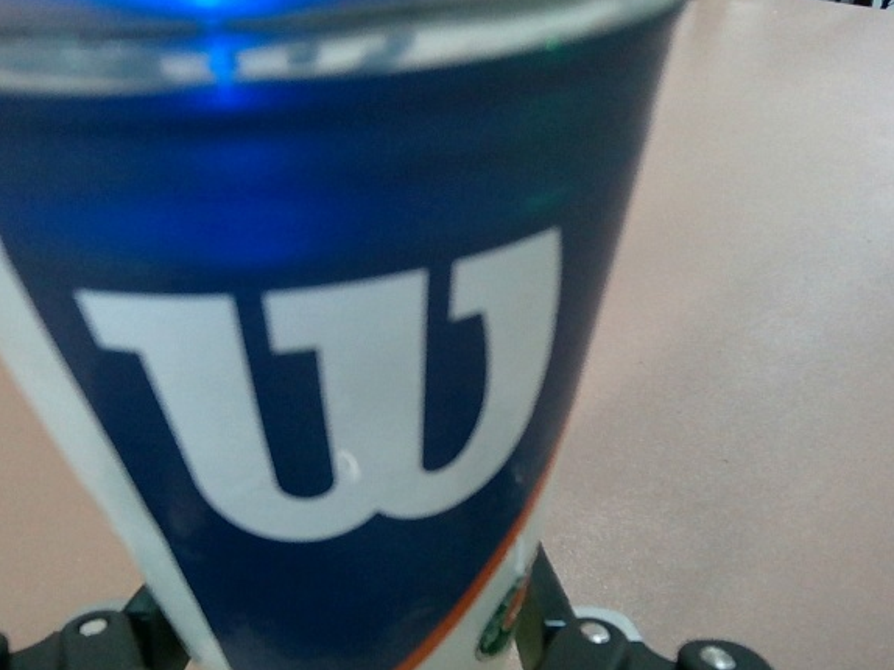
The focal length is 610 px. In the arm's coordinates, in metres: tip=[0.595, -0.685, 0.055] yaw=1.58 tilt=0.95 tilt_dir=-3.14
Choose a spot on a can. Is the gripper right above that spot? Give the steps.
Can: at (276, 232)
Going straight down, the gripper lands at: (362, 584)
Error right in the image ≈ -0.003 m
Error up in the image ≈ -0.024 m (as if seen from straight overhead; perspective puts the point's pixel above the landing spot)
Image right, in the arm's axes = (cos(yaw), sin(yaw)) = (cos(1.58), sin(1.58)) = (-0.009, 1.000)
Image up, in the arm's axes = (-sin(yaw), cos(yaw)) = (-1.000, -0.009)
Move = error right * image right + error up * image up = -0.003 * (-0.009, 1.000) + (-0.024) * (-1.000, -0.009) = (0.024, -0.003) m
Goal = tip + move = (0.595, -0.685) + (0.024, -0.003) = (0.619, -0.688) m
Length of the move = sqrt(0.024^2 + (-0.003)^2) = 0.024 m
Lined up (within 0.02 m)? 0.024 >= 0.02, so no
